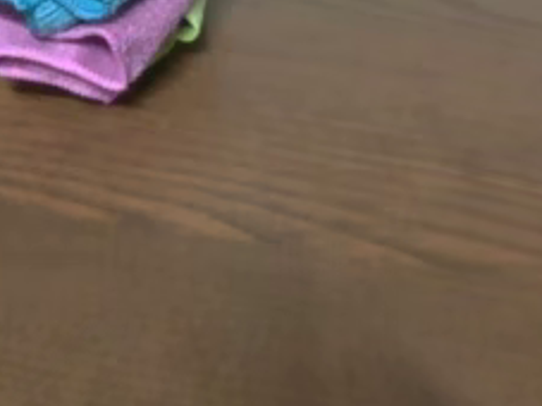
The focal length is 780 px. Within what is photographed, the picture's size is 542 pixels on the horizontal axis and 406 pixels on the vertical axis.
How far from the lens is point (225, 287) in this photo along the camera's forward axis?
0.311 metres

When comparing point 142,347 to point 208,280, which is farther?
point 208,280

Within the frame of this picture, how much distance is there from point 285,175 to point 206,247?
0.059m

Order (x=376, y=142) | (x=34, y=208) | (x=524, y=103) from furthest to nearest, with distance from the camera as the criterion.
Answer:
(x=524, y=103), (x=376, y=142), (x=34, y=208)

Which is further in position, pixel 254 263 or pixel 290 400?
pixel 254 263

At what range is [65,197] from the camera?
0.343 meters

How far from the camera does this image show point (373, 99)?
1.354 feet

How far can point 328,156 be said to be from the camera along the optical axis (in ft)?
1.234

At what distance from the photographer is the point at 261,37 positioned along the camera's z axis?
45.3 cm

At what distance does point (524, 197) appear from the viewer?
364 millimetres

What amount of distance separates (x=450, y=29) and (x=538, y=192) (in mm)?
147

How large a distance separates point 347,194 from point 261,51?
0.126m

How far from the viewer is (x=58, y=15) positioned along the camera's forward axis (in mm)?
345

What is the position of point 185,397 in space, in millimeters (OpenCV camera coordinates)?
(-30, 67, 275)

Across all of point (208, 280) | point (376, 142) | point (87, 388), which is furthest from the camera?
point (376, 142)

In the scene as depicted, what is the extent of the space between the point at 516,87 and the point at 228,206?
191 mm

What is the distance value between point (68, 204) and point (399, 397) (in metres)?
0.161

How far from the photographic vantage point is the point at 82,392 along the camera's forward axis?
27.3 centimetres

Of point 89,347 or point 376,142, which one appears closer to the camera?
point 89,347

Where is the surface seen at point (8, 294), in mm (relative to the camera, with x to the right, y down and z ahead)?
(-101, 35, 302)

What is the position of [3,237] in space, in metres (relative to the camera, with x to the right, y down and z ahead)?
(-0.110, 0.014, 0.323)

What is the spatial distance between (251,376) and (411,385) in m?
0.058

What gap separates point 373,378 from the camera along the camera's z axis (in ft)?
0.936
